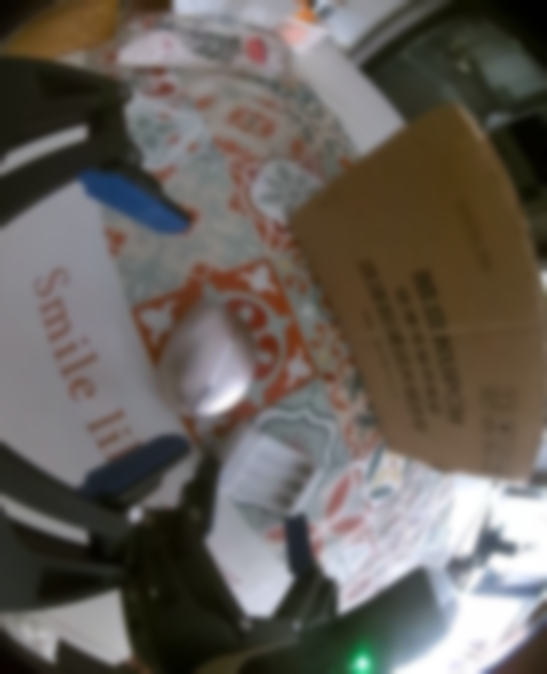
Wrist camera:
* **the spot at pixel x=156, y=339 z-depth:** 143 mm
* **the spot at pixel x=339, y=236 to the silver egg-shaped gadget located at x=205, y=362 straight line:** 108 mm
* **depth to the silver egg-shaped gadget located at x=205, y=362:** 125 mm
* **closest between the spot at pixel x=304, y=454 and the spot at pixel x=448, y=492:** the spot at pixel x=304, y=454
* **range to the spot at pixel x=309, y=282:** 189 mm
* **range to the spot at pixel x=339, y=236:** 147 mm
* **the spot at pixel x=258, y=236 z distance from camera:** 175 mm
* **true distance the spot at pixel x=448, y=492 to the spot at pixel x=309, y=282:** 428 mm
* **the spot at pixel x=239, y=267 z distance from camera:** 168 mm
